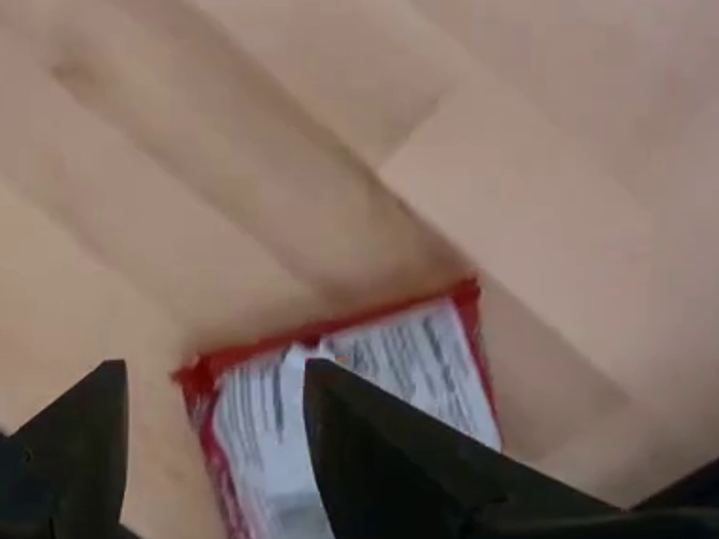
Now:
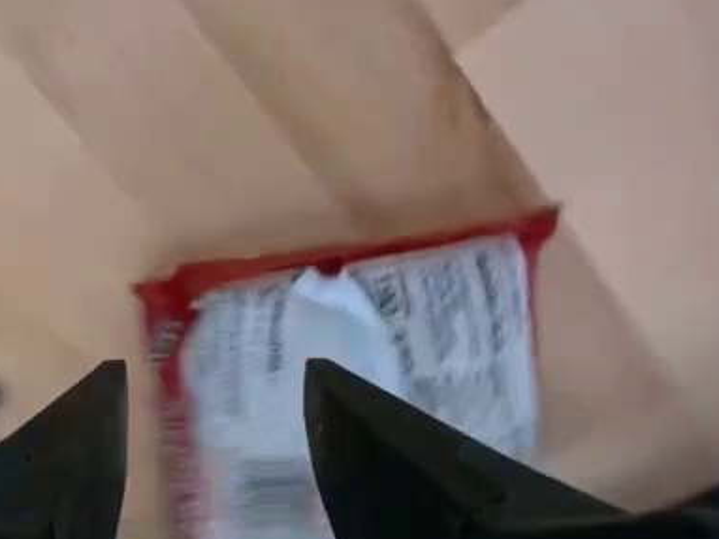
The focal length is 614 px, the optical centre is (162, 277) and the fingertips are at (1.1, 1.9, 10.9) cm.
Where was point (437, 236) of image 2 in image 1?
[388, 307]
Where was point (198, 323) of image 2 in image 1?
[220, 396]
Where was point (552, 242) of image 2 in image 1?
[482, 299]
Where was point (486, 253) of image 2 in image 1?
[429, 315]
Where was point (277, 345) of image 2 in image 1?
[279, 405]
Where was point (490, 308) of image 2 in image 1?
[438, 357]
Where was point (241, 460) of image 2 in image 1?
[269, 497]
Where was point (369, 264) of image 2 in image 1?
[340, 335]
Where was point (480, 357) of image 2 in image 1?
[439, 398]
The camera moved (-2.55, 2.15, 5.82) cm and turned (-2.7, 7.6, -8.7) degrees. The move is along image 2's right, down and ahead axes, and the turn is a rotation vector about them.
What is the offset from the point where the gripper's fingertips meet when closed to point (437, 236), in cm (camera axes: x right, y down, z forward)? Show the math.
Match in image 1: (388, 307)
Lens distortion: small
Without the rotation = (388, 307) rotated by (2.7, -7.6, 8.7) degrees = (295, 304)
Disparity in x = 295 - 437 = -142 px
Pixels from centre = 295 - 162 = 133 px
Depth = (focal length · move right - pixels from centre · move ahead) / disparity = (614 · (-2.55) - 133 · 5.82) / (-142) = (-1565.7 - 774.06) / (-142) = -2339.76 / (-142) = 16.5 cm
Right of the camera = (x - centre x) · depth / focal length = (437 - 162) · 16.5 / 614 = 7.4 cm
Down from the camera = (y - centre y) · depth / focal length = (236 - 277) · 16.5 / 614 = -1.1 cm
From the fingertips = (right, down, depth) - fingertips = (7.4, -1.1, 16.5) - (1.1, 1.9, 10.9) = (6.3, -3.0, 5.6) cm
Would closing now pinch that exact spot? no
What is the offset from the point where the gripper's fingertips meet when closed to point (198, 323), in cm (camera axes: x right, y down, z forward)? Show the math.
Match in image 1: (220, 396)
Lens distortion: small
Without the rotation = (220, 396) rotated by (2.7, -7.6, 8.7) degrees = (122, 367)
Disparity in x = 122 - 198 = -76 px
Pixels from centre = 122 - 162 = -40 px
Depth = (focal length · move right - pixels from centre · move ahead) / disparity = (614 · (-2.55) - (-40) · 5.82) / (-76) = (-1565.7 - (-232.8)) / (-76) = -1332.9 / (-76) = 17.5 cm
Right of the camera = (x - centre x) · depth / focal length = (198 - 162) · 17.5 / 614 = 1.0 cm
Down from the camera = (y - centre y) · depth / focal length = (323 - 277) · 17.5 / 614 = 1.3 cm
From the fingertips = (right, down, depth) - fingertips = (1.0, 1.3, 17.5) - (1.1, 1.9, 10.9) = (-0.1, -0.6, 6.6) cm
Would closing now pinch that exact spot? no
